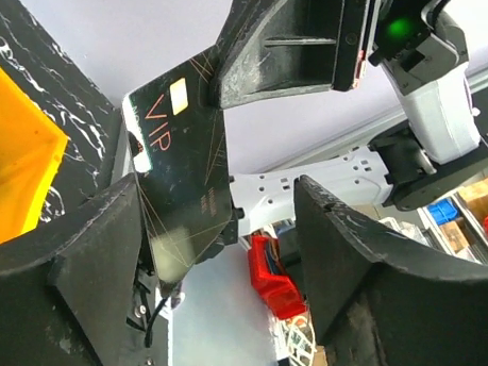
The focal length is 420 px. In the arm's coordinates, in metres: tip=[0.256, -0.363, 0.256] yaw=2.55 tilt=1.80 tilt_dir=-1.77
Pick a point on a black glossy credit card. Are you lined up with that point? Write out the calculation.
Black glossy credit card: pixel (184, 175)
Where the gripper would land if lowered vertically: (181, 202)
Gap right in the image ≈ -0.008 m
Gap up in the image ≈ 0.004 m
Image right, in the arm's axes = (cos(yaw), sin(yaw)) = (cos(2.55), sin(2.55)) = (-0.830, 0.558)
Image up, in the arm's axes = (-sin(yaw), cos(yaw)) = (-0.558, -0.830)
Move = gap right · image right + gap up · image up = -0.008 · (-0.830, 0.558) + 0.004 · (-0.558, -0.830) = (0.004, -0.008) m
New position = tip + move = (0.256, -0.363) + (0.004, -0.008) = (0.260, -0.371) m
Length of the move = √(0.004² + (-0.008)²) = 0.009 m
Lined up (within 0.02 m)? 0.009 < 0.02, so yes
